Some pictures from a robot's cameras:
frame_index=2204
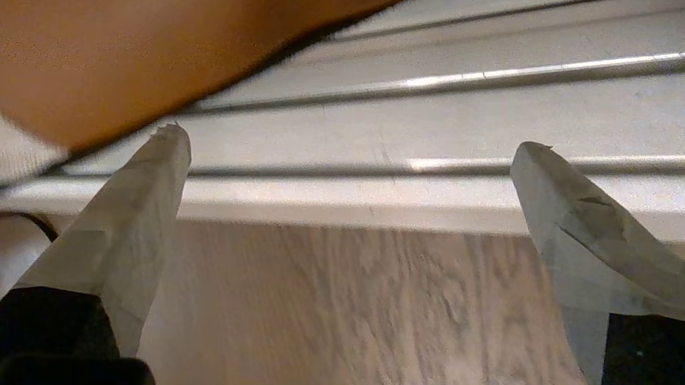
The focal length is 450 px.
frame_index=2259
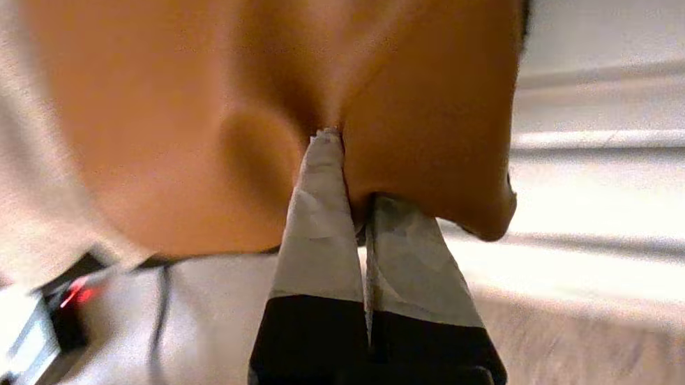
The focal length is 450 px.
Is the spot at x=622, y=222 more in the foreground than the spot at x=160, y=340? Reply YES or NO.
YES.
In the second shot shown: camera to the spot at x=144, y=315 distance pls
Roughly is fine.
It's roughly 55 cm from the lens.
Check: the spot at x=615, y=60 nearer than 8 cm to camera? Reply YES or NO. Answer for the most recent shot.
NO.
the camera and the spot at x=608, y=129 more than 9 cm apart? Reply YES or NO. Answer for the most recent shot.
YES.
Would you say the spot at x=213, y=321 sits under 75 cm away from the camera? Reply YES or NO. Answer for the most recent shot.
YES.
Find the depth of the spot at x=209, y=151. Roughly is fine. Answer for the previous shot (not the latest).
That's 27 cm.
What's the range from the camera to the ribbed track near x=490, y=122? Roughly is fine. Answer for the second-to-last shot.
20 cm.
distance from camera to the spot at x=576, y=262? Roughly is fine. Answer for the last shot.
20 cm, roughly.
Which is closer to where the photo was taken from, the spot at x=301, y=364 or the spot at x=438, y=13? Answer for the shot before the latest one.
The spot at x=438, y=13.
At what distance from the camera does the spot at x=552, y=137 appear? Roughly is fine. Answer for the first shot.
The depth is 19 cm.
